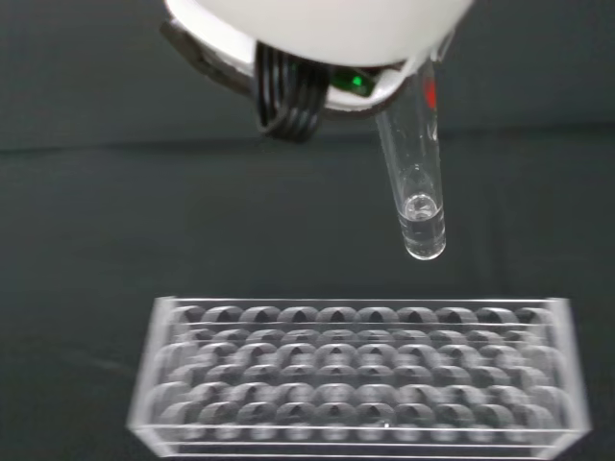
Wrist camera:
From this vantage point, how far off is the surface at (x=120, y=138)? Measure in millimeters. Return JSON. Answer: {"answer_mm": 557}
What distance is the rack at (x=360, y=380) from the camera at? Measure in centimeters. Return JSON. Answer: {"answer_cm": 41.3}
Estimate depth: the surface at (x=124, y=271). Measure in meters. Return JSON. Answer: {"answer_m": 0.477}
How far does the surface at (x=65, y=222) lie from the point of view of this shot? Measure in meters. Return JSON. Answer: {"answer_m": 0.507}
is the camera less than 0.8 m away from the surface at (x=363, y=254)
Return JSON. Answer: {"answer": true}
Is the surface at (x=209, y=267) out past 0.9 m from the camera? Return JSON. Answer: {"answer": false}
